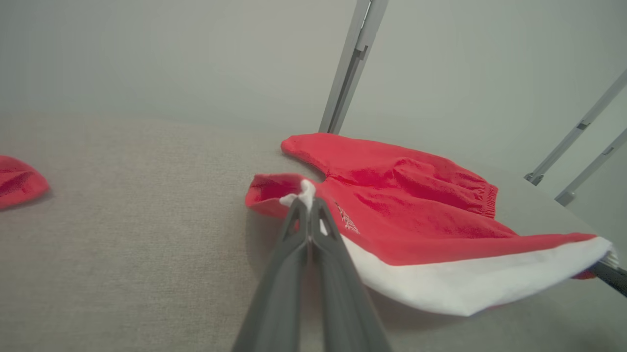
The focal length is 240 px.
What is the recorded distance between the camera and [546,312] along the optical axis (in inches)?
9.93

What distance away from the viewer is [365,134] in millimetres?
773

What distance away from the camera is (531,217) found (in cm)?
43.3

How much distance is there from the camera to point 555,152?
937 mm

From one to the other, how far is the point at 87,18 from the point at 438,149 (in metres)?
1.016

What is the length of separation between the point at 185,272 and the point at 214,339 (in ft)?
0.178

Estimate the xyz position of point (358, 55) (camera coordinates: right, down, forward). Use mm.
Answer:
(116, -345, 625)

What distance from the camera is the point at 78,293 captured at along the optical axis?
14.5cm

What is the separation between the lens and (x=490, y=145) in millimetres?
888

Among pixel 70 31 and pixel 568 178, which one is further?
pixel 568 178

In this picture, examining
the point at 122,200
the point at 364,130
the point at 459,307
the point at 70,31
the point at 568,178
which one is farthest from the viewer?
the point at 568,178

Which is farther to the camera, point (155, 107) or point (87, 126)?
point (155, 107)

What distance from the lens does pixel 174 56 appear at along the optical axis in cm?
52.8

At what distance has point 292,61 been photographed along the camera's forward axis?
59.1 cm

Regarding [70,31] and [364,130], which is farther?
[364,130]

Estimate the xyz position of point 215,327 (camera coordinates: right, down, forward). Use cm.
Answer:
(-6.5, 9.4, 15.4)

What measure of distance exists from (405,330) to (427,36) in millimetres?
706

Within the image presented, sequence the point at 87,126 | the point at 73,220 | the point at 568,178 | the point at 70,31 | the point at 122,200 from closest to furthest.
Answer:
the point at 73,220, the point at 122,200, the point at 87,126, the point at 70,31, the point at 568,178

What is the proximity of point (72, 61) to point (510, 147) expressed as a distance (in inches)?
53.77

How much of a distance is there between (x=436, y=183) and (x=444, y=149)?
0.631m

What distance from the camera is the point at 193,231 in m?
0.205

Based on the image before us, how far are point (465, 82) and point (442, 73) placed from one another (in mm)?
94

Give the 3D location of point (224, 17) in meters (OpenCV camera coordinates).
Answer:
(-0.194, -0.365, 0.504)
